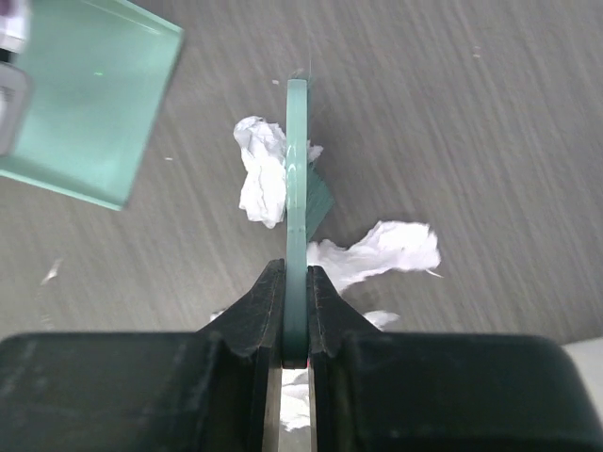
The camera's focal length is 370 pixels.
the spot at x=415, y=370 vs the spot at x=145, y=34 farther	the spot at x=145, y=34
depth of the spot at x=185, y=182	28.4 cm
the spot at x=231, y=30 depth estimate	28.4 cm
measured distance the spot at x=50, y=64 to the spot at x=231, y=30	13.9 cm
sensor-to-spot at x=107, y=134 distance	28.1 cm
